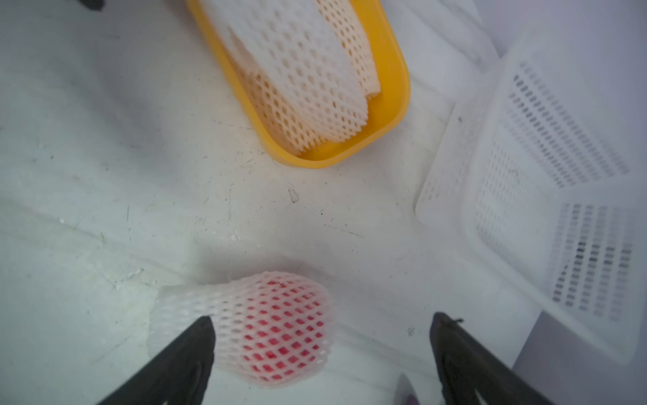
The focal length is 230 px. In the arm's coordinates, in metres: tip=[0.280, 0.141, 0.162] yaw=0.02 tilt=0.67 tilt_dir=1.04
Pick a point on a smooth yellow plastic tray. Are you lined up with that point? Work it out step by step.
Smooth yellow plastic tray: at (387, 106)
Where the gripper would land if it went straight down: (270, 270)
Offset right in the picture ~ 0.113 m
Offset up in the picture ~ 0.154 m
Picture right, in the arm's axes = (cos(yaw), sin(yaw)) = (cos(0.02), sin(0.02)) = (1.000, 0.020)
Picture up, in the arm's axes = (-sin(yaw), cos(yaw)) = (-0.020, 1.000)
Move = offset right * picture right + offset up * picture up = 0.113 * (1.000, 0.020) + 0.154 * (-0.020, 1.000) = (0.110, 0.156) m
Target = tip + move = (0.280, 0.141) + (0.110, 0.156) = (0.390, 0.297) m
Length of the move = sqrt(0.110**2 + 0.156**2) = 0.191 m
Lined up (within 0.02 m)? 0.191 >= 0.02, so no
